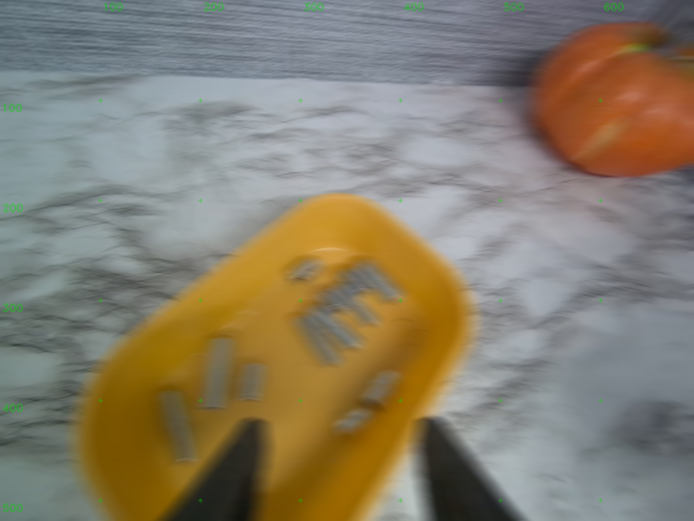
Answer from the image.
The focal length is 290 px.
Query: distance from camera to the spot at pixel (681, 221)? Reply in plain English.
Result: About 419 mm.
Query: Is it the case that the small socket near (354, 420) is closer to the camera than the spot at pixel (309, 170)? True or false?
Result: True.
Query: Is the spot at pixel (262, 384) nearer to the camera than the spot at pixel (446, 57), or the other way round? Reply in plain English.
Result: That's the spot at pixel (262, 384).
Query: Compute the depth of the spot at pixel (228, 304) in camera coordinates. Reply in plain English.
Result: About 220 mm.
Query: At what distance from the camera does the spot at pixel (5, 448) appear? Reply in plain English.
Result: It's roughly 176 mm from the lens.
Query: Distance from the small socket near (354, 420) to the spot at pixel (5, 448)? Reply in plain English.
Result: About 227 mm, straight-line.
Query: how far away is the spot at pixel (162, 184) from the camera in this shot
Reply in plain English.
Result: About 284 mm from the camera.
